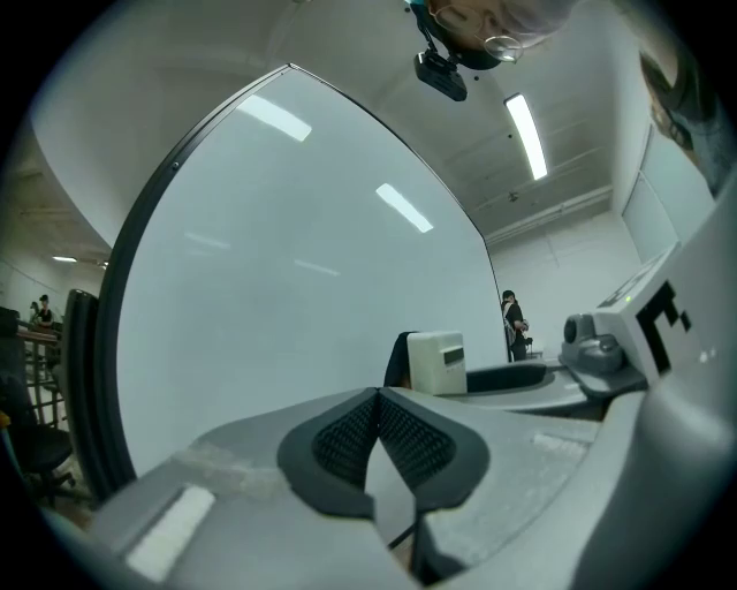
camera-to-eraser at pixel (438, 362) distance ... 4 in
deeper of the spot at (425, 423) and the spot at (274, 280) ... The spot at (274, 280)
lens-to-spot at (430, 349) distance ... 4 in
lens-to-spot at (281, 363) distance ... 5 in
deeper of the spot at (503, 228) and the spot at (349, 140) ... The spot at (503, 228)
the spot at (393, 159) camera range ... 12 in
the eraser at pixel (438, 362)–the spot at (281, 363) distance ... 4 in
